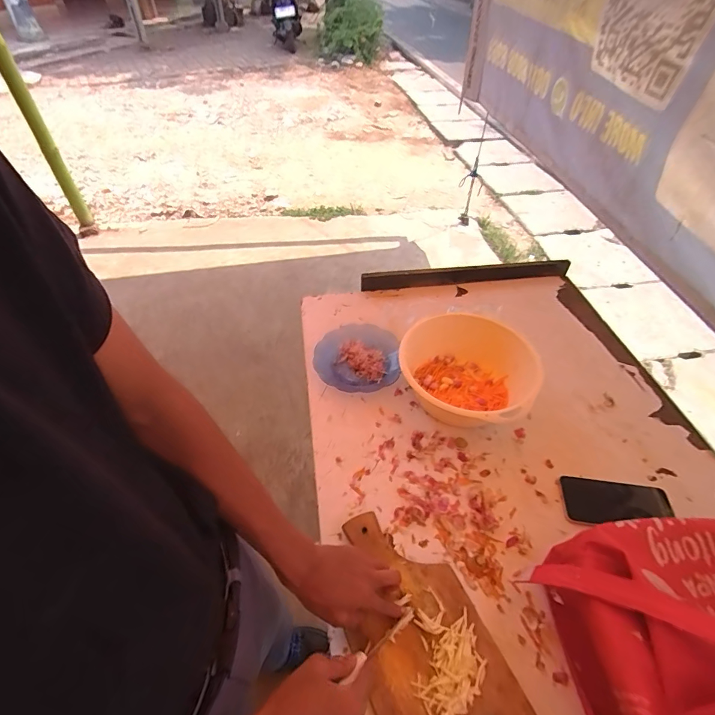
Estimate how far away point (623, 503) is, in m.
0.628
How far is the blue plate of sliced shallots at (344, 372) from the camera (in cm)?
82.4
